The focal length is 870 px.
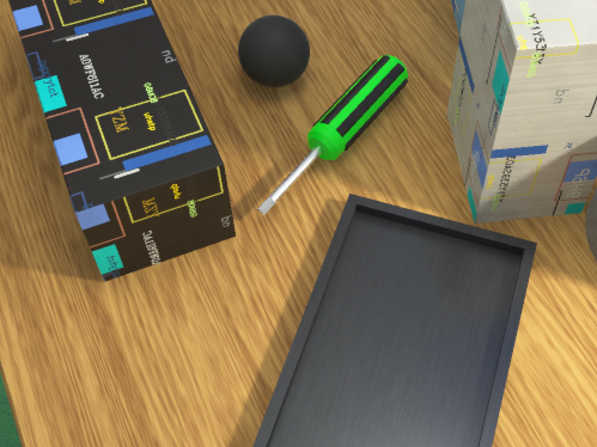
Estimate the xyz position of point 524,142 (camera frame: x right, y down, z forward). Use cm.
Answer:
(11.0, -3.9, 41.8)

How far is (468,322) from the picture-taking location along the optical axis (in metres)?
0.44

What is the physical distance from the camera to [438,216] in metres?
0.47

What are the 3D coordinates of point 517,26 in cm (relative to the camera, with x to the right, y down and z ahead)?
(9.4, -8.5, 36.9)

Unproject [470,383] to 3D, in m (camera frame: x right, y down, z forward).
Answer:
(0.084, 0.077, 0.422)

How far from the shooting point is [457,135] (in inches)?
19.47

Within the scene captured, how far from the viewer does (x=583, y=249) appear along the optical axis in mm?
464

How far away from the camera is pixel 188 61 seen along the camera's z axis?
54.8 cm

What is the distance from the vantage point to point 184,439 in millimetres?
415

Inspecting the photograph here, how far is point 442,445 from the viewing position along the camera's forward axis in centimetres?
40.6

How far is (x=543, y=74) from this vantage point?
377mm

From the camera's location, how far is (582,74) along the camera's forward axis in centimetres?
38.0
